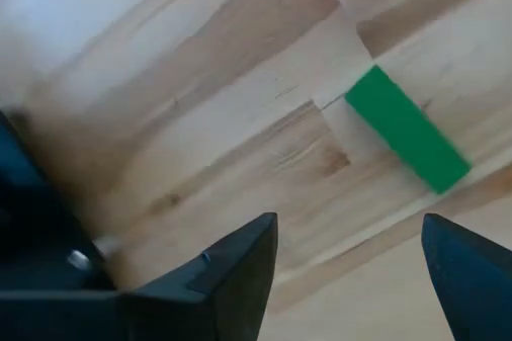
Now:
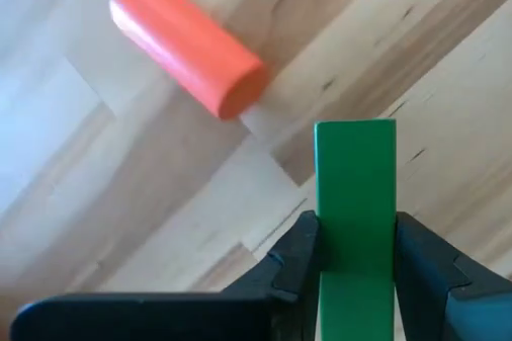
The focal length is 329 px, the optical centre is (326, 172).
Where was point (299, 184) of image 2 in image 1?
[373, 56]
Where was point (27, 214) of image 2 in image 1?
[112, 46]
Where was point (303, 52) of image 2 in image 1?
out of view
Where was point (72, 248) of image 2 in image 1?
[151, 85]
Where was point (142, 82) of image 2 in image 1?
out of view
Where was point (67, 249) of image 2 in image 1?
[146, 85]
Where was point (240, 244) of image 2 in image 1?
[311, 101]
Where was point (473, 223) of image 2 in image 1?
[505, 111]
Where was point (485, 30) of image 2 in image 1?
out of view
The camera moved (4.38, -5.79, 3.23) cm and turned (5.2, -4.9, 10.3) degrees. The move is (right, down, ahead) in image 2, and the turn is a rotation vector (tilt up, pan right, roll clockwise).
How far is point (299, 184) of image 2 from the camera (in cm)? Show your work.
Same point in image 1: (373, 56)
Lens distortion: small
Corrected for the turn = (373, 56) rotated by (-5.2, 4.9, -10.3) degrees = (382, 78)
Parallax in y = 78 - 184 = -106 px
Pixels from centre = 78 - 172 = -94 px
Depth = (focal length * move down - pixels from centre * move ahead) / parallax = (329 * (-5.79) - (-94) * 3.23) / (-106) = (-1904.91 - (-303.62)) / (-106) = -1601.29 / (-106) = 15.1 cm
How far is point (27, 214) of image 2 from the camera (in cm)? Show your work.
Same point in image 1: (112, 46)
Lens distortion: small
Corrected for the turn = (112, 46) rotated by (-5.2, 4.9, -10.3) degrees = (140, 119)
Parallax in x = 140 - 27 = 113 px
Pixels from centre = 140 - 326 = -186 px
Depth = (focal length * move right - pixels from centre * move ahead) / parallax = (329 * 4.38 - (-186) * 3.23) / 113 = (1441.02 - (-600.78)) / 113 = 2041.8 / 113 = 18.1 cm
